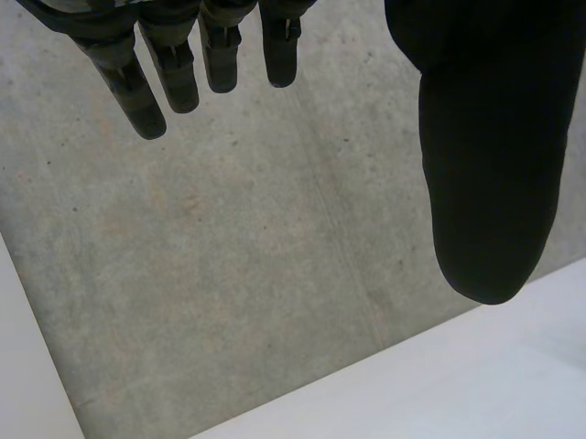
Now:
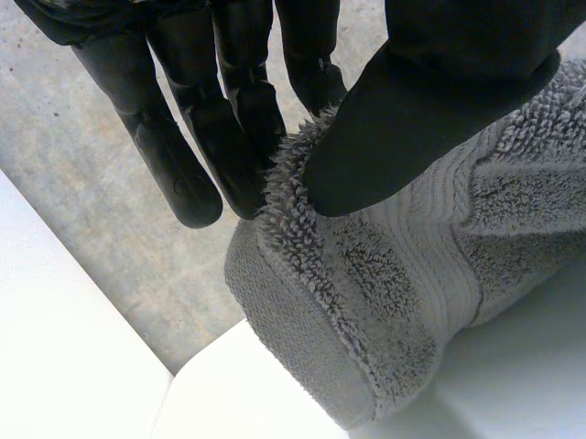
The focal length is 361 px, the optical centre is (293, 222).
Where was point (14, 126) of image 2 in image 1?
[33, 211]
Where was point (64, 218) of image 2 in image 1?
[50, 303]
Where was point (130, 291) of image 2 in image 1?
[89, 386]
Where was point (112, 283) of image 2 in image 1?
[75, 374]
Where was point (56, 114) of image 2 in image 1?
[74, 209]
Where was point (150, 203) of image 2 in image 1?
[135, 308]
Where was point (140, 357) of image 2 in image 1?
out of view
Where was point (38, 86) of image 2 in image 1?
[68, 181]
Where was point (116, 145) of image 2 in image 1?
[119, 249]
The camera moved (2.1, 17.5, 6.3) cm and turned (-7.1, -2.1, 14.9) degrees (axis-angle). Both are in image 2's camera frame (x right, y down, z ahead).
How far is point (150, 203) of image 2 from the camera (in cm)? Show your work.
In image 1: (135, 308)
Lens distortion: small
Without the rotation = (135, 308) rotated by (7.1, 2.1, -14.9) degrees = (175, 296)
Disparity in y = 296 − 203 = 93 px
Pixels from centre = 296 − 222 = 74 px
Depth = (focal length × move down − pixels from centre × move ahead) ÷ disparity = (361 × 17.5 − 74 × 6.3) ÷ 93 = (6317.5 − 466.2) ÷ 93 = 5851.3 ÷ 93 = 62.9 cm
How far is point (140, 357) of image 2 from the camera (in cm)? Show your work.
In image 1: out of view, so can't triangulate
Depth ≈ 58.2 cm
